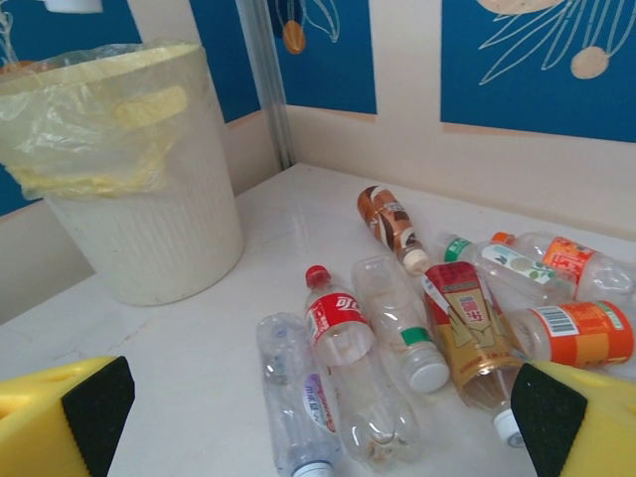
Q1. If the barcode at column 556, row 320 were pushed to the right in the image, would it end up nearer the photo's centre?
A1. no

Q2. If grasping right here misses the orange bottle at column 586, row 338, was the gripper too far to the right or left in the camera view?
A2. left

Q3. Would pushing the orange bottle at column 586, row 338 toward the gripper mean moving it rightward in the camera's view?
A3. no

